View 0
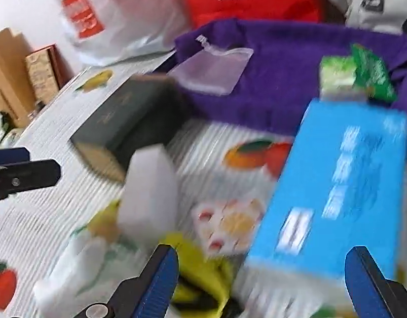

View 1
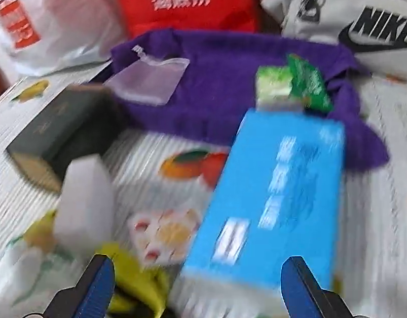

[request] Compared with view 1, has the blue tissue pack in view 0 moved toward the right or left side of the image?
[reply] Right
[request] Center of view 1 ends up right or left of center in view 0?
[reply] Right
